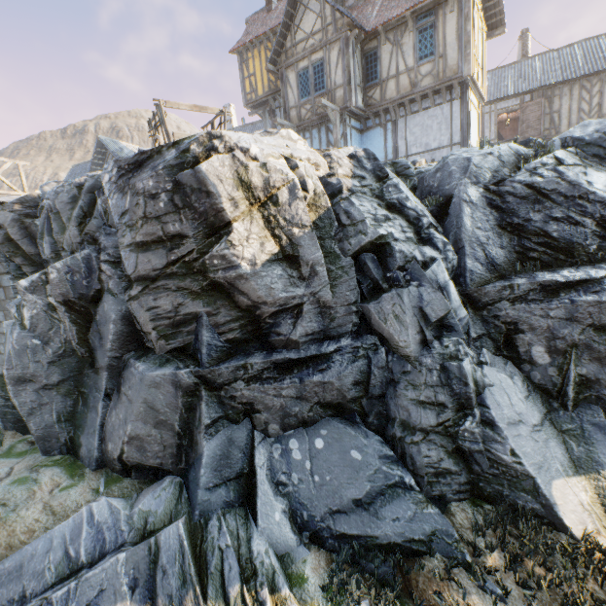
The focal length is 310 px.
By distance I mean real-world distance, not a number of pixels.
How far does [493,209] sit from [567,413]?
498cm

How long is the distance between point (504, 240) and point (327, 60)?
1248 centimetres

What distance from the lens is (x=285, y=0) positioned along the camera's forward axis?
734 inches

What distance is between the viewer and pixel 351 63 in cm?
1406

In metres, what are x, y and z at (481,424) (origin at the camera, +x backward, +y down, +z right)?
(-5.98, 2.35, 3.43)

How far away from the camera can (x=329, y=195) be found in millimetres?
6937

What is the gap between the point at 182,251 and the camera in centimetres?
625

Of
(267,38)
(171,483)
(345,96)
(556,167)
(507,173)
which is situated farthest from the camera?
(267,38)

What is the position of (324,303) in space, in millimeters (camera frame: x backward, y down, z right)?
(-6585, 22, 452)

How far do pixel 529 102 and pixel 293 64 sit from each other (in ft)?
49.0

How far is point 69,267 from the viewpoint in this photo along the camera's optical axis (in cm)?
711

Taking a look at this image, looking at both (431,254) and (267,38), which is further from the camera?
(267,38)

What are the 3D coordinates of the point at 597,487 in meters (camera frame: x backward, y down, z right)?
(-5.74, 3.42, 5.46)

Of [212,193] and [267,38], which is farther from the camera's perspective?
[267,38]

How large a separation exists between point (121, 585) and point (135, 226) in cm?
601

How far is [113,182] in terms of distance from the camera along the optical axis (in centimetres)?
670

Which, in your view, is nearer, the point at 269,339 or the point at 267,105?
the point at 269,339

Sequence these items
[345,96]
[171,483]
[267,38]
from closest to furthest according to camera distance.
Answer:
1. [171,483]
2. [345,96]
3. [267,38]

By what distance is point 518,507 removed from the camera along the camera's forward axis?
5458 mm

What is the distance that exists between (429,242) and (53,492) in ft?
32.0

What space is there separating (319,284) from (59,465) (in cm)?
737

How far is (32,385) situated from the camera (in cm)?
742

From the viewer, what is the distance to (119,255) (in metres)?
6.90
